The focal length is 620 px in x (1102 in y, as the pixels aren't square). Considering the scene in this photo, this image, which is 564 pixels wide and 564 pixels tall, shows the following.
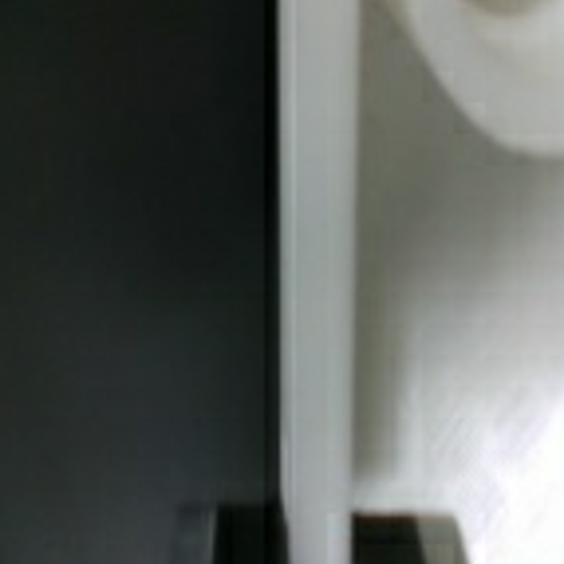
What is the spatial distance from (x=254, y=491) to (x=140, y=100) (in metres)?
0.044

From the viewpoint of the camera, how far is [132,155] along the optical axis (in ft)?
0.331

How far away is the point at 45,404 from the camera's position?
11.0 cm

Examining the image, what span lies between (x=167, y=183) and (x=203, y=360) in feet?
0.060

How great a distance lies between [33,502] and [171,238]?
0.129ft

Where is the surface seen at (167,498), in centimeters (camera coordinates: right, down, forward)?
(-2.0, 2.2, 11.2)

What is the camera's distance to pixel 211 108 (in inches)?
3.91

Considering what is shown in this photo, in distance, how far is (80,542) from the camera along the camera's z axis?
115mm

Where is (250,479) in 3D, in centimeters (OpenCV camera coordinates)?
(-0.6, 2.0, 11.2)

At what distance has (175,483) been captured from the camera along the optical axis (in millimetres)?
112

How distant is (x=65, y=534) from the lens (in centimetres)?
11.5

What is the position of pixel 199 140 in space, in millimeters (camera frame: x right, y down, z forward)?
(-13, -13, 100)

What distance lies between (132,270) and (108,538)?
30 millimetres

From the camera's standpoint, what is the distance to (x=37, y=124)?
100 millimetres

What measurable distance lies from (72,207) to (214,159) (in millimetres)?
24

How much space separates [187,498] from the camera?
0.112 metres

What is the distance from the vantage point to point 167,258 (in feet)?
0.340

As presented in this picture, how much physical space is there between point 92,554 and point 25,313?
0.028 meters
